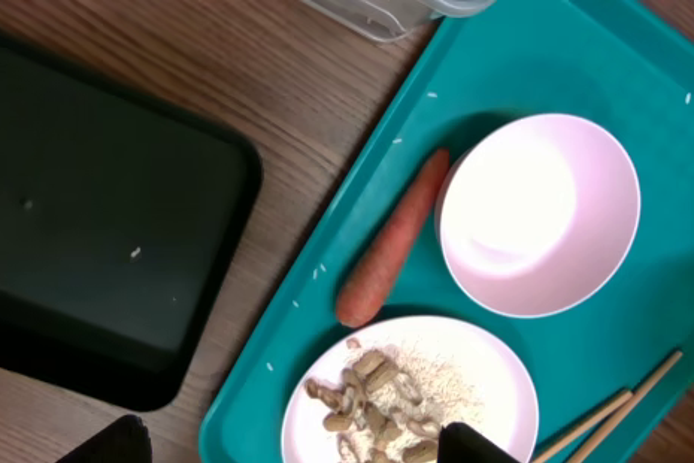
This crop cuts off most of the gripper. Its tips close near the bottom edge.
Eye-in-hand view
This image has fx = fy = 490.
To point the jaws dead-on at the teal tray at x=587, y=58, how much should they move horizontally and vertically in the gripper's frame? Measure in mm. You'd move 185 mm right and 58 mm up.
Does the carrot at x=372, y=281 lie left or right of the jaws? The answer is right.
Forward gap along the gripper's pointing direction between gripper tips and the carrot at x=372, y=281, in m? About 0.204 m along the axis.
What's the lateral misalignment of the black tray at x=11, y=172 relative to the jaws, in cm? 17.8 cm left, roughly.
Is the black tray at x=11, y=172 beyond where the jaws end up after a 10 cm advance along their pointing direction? Yes
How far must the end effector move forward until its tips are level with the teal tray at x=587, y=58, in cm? Estimated 26.2 cm.
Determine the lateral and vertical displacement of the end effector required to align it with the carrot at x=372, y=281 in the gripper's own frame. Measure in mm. Go 49 mm right and 70 mm down.
